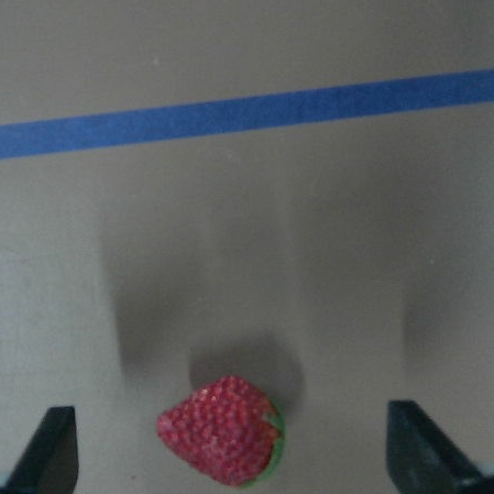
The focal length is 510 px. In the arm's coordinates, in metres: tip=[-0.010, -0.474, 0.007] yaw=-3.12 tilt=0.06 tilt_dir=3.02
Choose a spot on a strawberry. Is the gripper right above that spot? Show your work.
Strawberry: pixel (221, 446)
Going straight down, the gripper lands at: (228, 415)
Offset right in the picture ≈ -0.004 m
Offset up in the picture ≈ -0.004 m
Picture right, in the arm's axes = (cos(yaw), sin(yaw)) = (cos(-3.12), sin(-3.12)) = (-1.000, -0.022)
Picture up, in the arm's axes = (-sin(yaw), cos(yaw)) = (0.022, -1.000)
Move = offset right × picture right + offset up × picture up = -0.004 × (-1.000, -0.022) + (-0.004) × (0.022, -1.000) = (0.004, 0.004) m
Goal = tip + move = (-0.010, -0.474) + (0.004, 0.004) = (-0.006, -0.470) m
Distance to move = √(0.004² + 0.004²) = 0.006 m
Lined up (within 0.02 m)? 0.006 < 0.02, so yes
